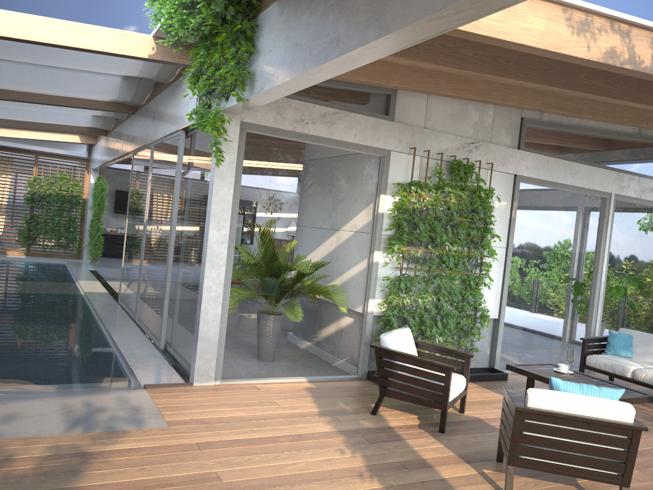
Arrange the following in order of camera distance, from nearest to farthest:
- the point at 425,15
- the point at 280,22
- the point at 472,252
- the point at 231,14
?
the point at 425,15
the point at 280,22
the point at 231,14
the point at 472,252

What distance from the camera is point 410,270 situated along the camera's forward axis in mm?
6754

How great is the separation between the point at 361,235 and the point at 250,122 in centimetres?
178

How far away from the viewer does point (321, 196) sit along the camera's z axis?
6.15m

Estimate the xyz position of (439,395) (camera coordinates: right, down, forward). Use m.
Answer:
(1.00, 1.33, 4.98)

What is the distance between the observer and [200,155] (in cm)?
641

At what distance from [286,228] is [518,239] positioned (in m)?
3.38

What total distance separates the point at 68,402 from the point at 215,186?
2.32 metres

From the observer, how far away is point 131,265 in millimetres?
9323

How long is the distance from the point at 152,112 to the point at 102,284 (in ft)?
16.7

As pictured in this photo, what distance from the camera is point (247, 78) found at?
4.87 metres

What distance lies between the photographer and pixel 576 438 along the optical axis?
371cm

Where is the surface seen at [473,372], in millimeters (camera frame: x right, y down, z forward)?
(1873, 1621, 7207)

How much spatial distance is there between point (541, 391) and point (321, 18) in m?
2.85

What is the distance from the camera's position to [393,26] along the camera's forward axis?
2.90m

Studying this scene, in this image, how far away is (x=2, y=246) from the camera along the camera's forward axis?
62.6ft

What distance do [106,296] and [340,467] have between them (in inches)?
316

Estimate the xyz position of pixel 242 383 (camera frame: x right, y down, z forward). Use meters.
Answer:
(-0.86, 1.42, 5.83)

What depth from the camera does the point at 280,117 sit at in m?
5.80

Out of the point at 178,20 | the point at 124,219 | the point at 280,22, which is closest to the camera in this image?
the point at 280,22

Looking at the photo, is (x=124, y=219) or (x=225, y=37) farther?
(x=124, y=219)

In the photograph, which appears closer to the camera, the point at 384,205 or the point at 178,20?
the point at 178,20

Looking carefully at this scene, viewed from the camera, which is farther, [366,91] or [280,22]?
[366,91]
